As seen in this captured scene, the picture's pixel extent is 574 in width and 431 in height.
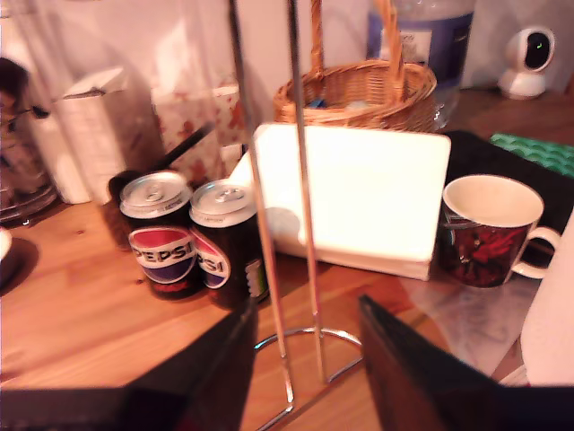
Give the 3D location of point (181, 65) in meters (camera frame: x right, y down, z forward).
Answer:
(-0.145, -0.202, 0.530)

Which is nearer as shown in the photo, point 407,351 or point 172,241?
point 407,351

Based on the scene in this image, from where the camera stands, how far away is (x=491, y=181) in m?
0.39

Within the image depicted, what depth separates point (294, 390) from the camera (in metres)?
0.32

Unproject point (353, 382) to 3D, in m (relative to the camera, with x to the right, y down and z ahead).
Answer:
(0.047, 0.126, 0.317)

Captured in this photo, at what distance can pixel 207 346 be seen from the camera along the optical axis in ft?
0.32

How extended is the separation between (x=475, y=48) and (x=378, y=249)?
60.3 cm

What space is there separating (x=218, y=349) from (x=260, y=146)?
1.282ft

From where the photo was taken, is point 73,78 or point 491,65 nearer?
point 73,78

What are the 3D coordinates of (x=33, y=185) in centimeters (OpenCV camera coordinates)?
(-33.5, -4.5, 52.6)

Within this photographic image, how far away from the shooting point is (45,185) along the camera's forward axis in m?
0.54

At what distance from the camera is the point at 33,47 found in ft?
1.54

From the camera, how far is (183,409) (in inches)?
2.91

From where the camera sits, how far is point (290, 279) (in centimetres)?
41.6

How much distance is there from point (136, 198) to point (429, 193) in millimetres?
261

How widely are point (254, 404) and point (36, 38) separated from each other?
0.47 meters

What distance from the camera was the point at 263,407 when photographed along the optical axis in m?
0.31

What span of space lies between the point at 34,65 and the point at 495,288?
1.802 feet

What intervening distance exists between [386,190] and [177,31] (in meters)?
0.35

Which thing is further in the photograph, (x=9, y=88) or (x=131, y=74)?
(x=131, y=74)

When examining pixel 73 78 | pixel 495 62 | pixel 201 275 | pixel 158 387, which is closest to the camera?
pixel 158 387

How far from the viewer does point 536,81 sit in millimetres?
733

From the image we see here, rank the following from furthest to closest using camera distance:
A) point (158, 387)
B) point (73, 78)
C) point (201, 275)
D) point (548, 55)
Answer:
point (548, 55) → point (73, 78) → point (201, 275) → point (158, 387)
